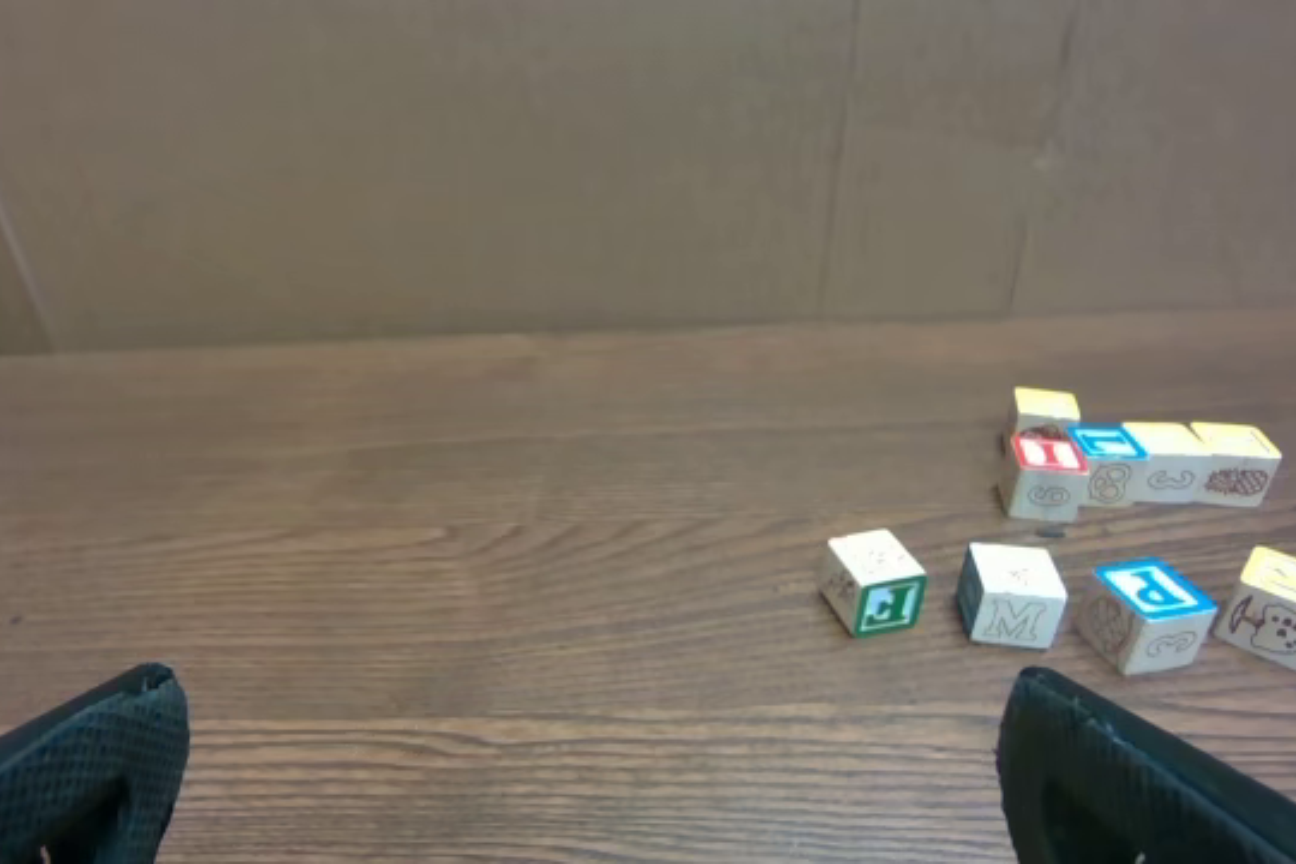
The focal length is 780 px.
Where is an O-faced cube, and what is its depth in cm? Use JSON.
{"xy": [1146, 613], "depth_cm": 28.5}
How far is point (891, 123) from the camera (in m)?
0.54
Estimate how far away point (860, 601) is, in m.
0.31
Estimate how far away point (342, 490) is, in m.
0.44
